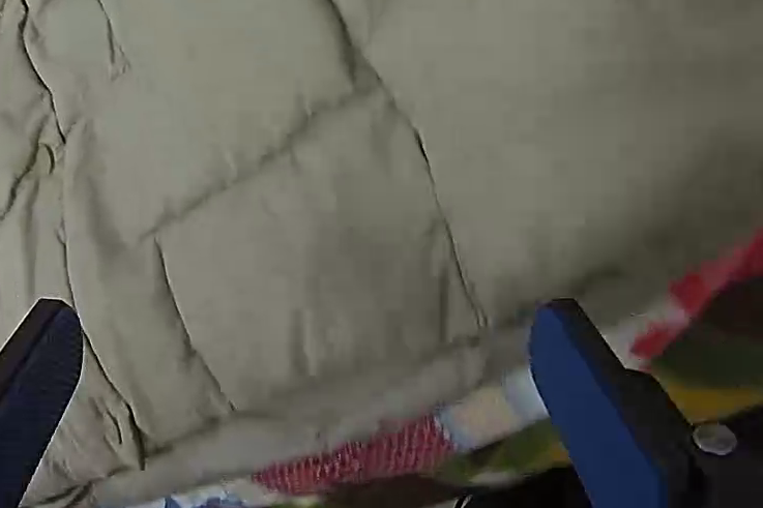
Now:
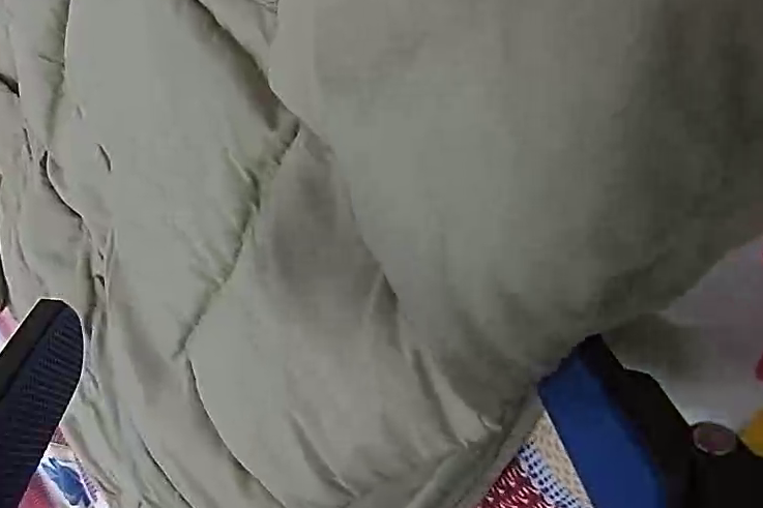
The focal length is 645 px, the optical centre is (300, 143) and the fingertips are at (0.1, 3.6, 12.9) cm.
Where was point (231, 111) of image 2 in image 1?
[313, 58]
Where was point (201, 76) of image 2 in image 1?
[291, 20]
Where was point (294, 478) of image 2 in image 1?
[263, 361]
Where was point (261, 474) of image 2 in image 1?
[213, 354]
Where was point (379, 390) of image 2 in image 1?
[401, 299]
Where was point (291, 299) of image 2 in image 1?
[335, 219]
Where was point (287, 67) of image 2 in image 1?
[384, 47]
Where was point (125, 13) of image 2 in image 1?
out of view
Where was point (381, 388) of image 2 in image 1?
[404, 297]
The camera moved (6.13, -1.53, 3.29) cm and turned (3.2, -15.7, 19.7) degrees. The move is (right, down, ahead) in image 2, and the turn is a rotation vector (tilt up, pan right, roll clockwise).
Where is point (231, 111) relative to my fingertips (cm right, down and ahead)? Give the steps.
In image 1: (313, 58)
Lens distortion: small
With the camera's turn undone = (313, 58) rotated by (-3.2, 15.7, -19.7) degrees = (466, 61)
Parallax in x = 466 - 231 = 235 px
Pixels from centre = 466 - 300 = 166 px
Depth = (focal length * move right - pixels from centre * move ahead) / parallax = (645 * 6.13 - 166 * 3.29) / 235 = (3953.85 - 546.14) / 235 = 3407.71 / 235 = 14.5 cm
Right of the camera = (x - centre x) * depth / focal length = (231 - 300) * 14.5 / 645 = -1.6 cm
Down from the camera = (y - centre y) * depth / focal length = (111 - 143) * 14.5 / 645 = -0.7 cm
From the fingertips = (right, down, depth) - fingertips = (-1.6, -0.7, 14.5) - (0.1, 3.6, 12.9) = (-1.7, -4.3, 1.6) cm
Would closing now pinch that exact spot? no
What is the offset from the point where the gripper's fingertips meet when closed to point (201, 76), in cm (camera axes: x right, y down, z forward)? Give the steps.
In image 1: (291, 20)
Lens distortion: small
With the camera's turn undone = (291, 20) rotated by (-3.2, 15.7, -19.7) degrees = (431, 34)
Parallax in x = 431 - 201 = 230 px
Pixels from centre = 431 - 300 = 131 px
Depth = (focal length * move right - pixels from centre * move ahead) / parallax = (645 * 6.13 - 131 * 3.29) / 230 = (3953.85 - 430.99) / 230 = 3522.86 / 230 = 15.3 cm
Right of the camera = (x - centre x) * depth / focal length = (201 - 300) * 15.3 / 645 = -2.3 cm
Down from the camera = (y - centre y) * depth / focal length = (76 - 143) * 15.3 / 645 = -1.6 cm
From the fingertips = (right, down, depth) - fingertips = (-2.3, -1.6, 15.3) - (0.1, 3.6, 12.9) = (-2.4, -5.2, 2.4) cm
Would closing now pinch that exact spot? no
